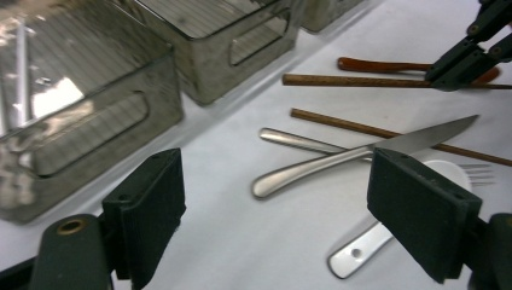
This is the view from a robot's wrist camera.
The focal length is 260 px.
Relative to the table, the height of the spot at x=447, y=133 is 0.018 m.
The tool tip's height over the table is 0.101 m.
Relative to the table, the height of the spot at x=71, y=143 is 0.000 m.
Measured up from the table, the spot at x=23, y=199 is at 0.027 m.
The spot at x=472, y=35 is 0.089 m above the table.
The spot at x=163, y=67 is 0.068 m above the table.
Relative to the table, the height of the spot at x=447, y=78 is 0.061 m.
